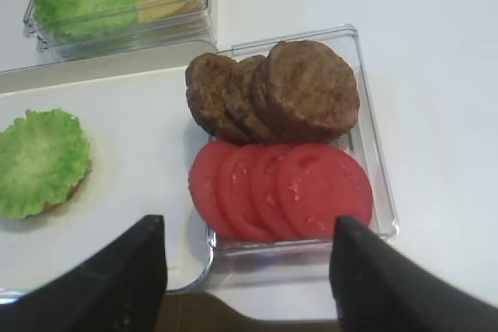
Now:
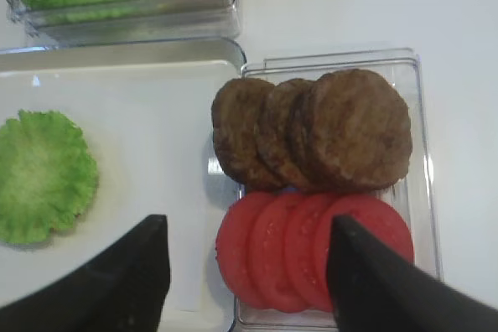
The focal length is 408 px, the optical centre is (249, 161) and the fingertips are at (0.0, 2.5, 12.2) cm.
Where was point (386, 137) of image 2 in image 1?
[336, 93]
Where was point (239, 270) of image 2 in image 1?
[209, 200]
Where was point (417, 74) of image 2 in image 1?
[357, 44]
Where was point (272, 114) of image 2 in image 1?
[237, 77]
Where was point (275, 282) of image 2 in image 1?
[243, 211]
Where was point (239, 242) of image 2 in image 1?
[209, 176]
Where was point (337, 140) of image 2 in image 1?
[291, 89]
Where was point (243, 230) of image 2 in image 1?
[213, 167]
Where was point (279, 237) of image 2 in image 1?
[246, 174]
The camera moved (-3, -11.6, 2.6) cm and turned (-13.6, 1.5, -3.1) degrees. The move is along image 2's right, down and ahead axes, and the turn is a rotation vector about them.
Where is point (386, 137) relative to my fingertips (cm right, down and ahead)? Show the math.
In image 1: (336, 93)
Lens distortion: small
With the camera's turn undone = (336, 93) rotated by (13.6, -1.5, 3.1) degrees = (337, -7)
Disparity in y = -7 - 137 = -144 px
Pixels from centre = -7 - 161 = -168 px
Depth = (focal length * move down - pixels from centre * move ahead) / disparity = (408 * (-11.6) - (-168) * 2.6) / (-144) = (-4732.8 - (-436.8)) / (-144) = -4296 / (-144) = 29.8 cm
Right of the camera = (x - centre x) * depth / focal length = (386 - 249) * 29.8 / 408 = 10.0 cm
Down from the camera = (y - centre y) * depth / focal length = (137 - 161) * 29.8 / 408 = -1.8 cm
From the fingertips = (right, down, depth) - fingertips = (10.0, -1.8, 29.8) - (0.0, 2.5, 12.2) = (10.0, -4.3, 17.6) cm
Would the fingertips close on that exact spot? no
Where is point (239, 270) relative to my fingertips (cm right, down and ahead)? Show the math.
In image 1: (209, 200)
Lens distortion: small
With the camera's turn undone = (209, 200) rotated by (13.6, -1.5, 3.1) degrees = (198, 100)
Disparity in y = 100 - 270 = -170 px
Pixels from centre = 100 - 161 = -61 px
Depth = (focal length * move down - pixels from centre * move ahead) / disparity = (408 * (-11.6) - (-61) * 2.6) / (-170) = (-4732.8 - (-158.6)) / (-170) = -4574.2 / (-170) = 26.9 cm
Right of the camera = (x - centre x) * depth / focal length = (239 - 249) * 26.9 / 408 = -0.7 cm
Down from the camera = (y - centre y) * depth / focal length = (270 - 161) * 26.9 / 408 = 7.2 cm
From the fingertips = (right, down, depth) - fingertips = (-0.7, 7.2, 26.9) - (0.0, 2.5, 12.2) = (-0.7, 4.7, 14.7) cm
Would the fingertips close on that exact spot? no
